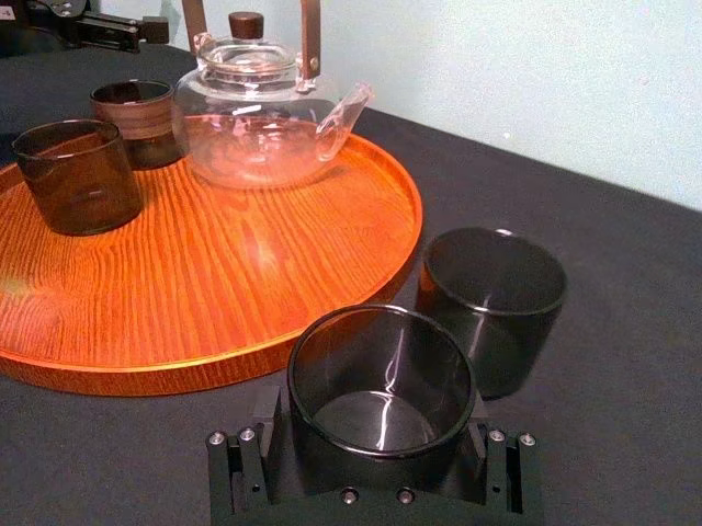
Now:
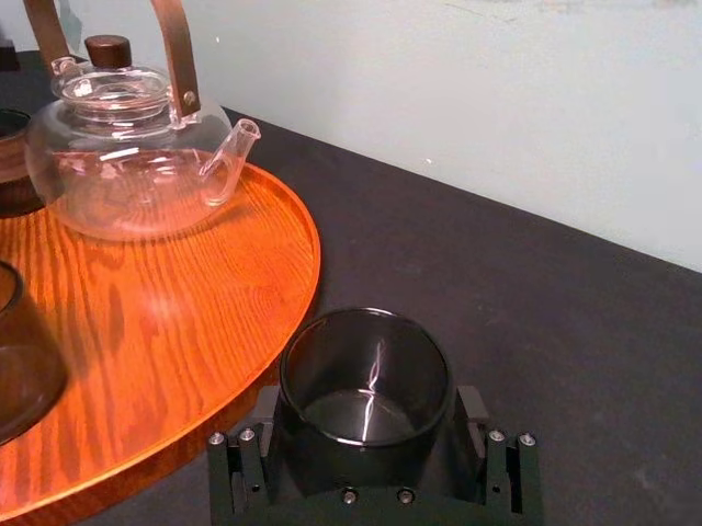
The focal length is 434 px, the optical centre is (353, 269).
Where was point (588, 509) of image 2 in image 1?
[679, 406]
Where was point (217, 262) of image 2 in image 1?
[327, 208]
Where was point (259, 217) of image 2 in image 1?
[358, 176]
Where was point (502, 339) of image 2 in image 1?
[590, 278]
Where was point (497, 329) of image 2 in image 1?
[584, 270]
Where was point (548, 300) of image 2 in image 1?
[631, 251]
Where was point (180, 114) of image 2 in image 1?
[305, 77]
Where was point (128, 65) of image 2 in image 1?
[260, 37]
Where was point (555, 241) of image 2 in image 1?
[634, 205]
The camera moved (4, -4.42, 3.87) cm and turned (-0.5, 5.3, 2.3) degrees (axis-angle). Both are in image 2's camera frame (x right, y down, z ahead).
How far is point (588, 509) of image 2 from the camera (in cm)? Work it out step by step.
In image 1: (679, 406)
Lens distortion: small
Corrected for the turn = (679, 406) rotated by (0.5, -5.3, -2.3) degrees = (624, 382)
Shift in y = 382 − 509 = -127 px
Pixels from centre = 382 − 269 = 113 px
Depth = (focal length × move down − pixels from centre × move ahead) / shift = (434 × (-4.42) − 113 × 3.87) / (-127) = (-1918.28 − 437.31) / (-127) = -2355.59 / (-127) = 18.5 cm
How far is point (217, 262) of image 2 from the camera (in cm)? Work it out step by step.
In image 1: (327, 208)
Lens distortion: small
Corrected for the turn = (327, 208) rotated by (0.5, -5.3, -2.3) degrees = (284, 205)
Shift in x = 284 − 217 = 67 px
Pixels from centre = 284 − 353 = -69 px
Depth = (focal length × move right − pixels from centre × move ahead) / shift = (434 × 4 − (-69) × 3.87) / 67 = (1736 − (-267.03)) / 67 = 2003.03 / 67 = 29.9 cm
